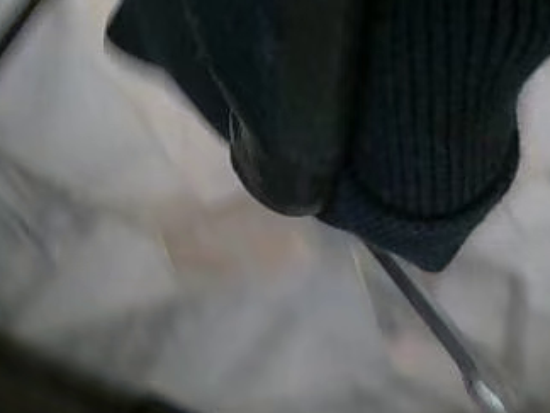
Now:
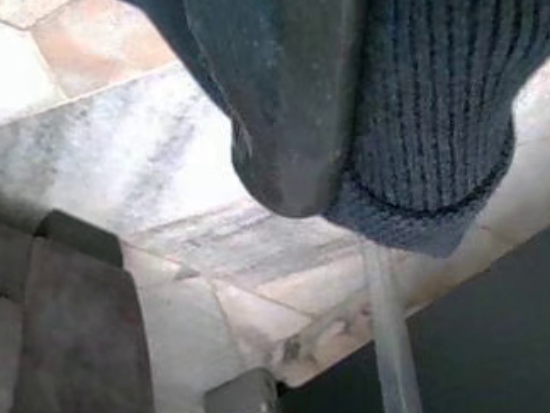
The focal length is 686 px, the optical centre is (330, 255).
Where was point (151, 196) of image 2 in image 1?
[245, 378]
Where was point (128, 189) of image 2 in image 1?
[224, 371]
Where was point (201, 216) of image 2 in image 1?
[288, 400]
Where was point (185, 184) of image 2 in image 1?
[281, 370]
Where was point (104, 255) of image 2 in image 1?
out of view
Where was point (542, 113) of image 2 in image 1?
out of view
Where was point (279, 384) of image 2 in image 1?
out of view
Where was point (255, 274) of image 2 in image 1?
out of view
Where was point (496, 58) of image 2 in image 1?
on the gripper
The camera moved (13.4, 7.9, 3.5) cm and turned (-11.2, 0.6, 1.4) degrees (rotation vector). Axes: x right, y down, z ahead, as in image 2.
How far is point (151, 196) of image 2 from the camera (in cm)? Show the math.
Match in image 1: (245, 378)
Lens distortion: small
Corrected for the turn = (245, 378) rotated by (11.2, -0.6, -1.4) degrees = (240, 245)
Disparity in x = 240 - 151 = 89 px
Pixels from centre = 240 - 330 = -90 px
Depth = (focal length * move right - pixels from centre * move ahead) / disparity = (686 * 13.4 - (-90) * 3.5) / 89 = (9192.4 - (-315)) / 89 = 9507.4 / 89 = 106.8 cm
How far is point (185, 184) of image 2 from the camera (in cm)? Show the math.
Match in image 1: (281, 370)
Lens distortion: small
Corrected for the turn = (281, 370) rotated by (11.2, -0.6, -1.4) degrees = (276, 236)
Disparity in x = 276 - 185 = 91 px
Pixels from centre = 276 - 330 = -54 px
Depth = (focal length * move right - pixels from centre * move ahead) / disparity = (686 * 13.4 - (-54) * 3.5) / 91 = (9192.4 - (-189)) / 91 = 9381.4 / 91 = 103.1 cm
